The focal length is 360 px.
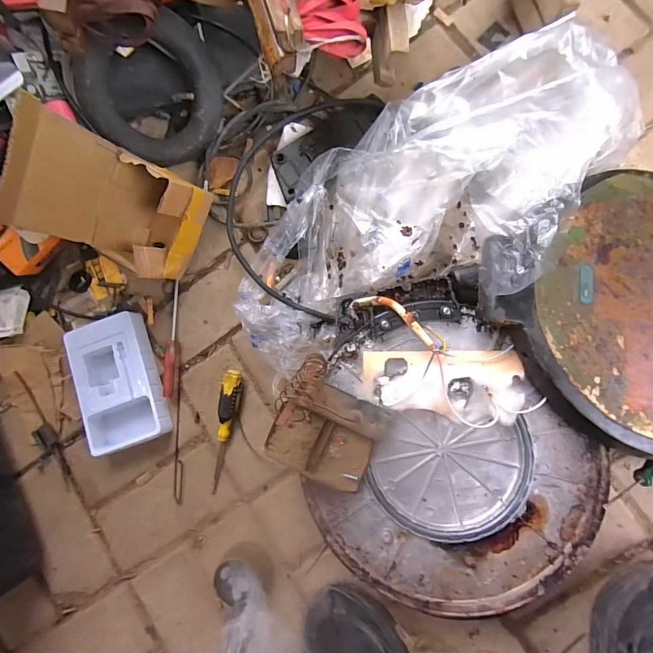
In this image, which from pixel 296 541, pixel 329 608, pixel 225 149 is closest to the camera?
pixel 329 608

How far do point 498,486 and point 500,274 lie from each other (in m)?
0.229

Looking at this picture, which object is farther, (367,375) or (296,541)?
(296,541)

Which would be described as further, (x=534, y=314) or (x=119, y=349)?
(x=119, y=349)

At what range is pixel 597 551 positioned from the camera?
1.394 feet

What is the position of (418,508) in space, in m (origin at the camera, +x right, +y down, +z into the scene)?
(0.100, 0.200, 0.398)

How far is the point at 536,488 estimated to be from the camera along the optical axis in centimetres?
38.4

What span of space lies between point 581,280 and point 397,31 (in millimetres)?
344

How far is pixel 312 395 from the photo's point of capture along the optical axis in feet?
1.301

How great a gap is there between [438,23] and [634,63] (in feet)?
0.856

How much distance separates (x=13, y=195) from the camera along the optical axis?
365 mm

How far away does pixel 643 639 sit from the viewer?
14.42 inches

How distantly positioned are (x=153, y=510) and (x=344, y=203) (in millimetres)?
485

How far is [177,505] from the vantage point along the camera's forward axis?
494 mm

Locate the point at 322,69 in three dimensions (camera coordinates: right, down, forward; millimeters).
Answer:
(-6, -368, 521)

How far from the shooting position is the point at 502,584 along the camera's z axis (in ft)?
1.234

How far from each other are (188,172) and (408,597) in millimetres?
611

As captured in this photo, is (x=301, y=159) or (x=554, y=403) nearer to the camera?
(x=554, y=403)

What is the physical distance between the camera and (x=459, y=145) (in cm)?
37.6

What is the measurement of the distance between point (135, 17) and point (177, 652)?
0.756 meters

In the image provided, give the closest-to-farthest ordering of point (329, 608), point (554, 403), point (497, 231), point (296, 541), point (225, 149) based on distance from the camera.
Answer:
point (497, 231) → point (554, 403) → point (329, 608) → point (296, 541) → point (225, 149)

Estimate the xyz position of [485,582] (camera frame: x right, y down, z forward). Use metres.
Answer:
(0.166, 0.267, 0.378)

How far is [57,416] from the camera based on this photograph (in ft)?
1.703
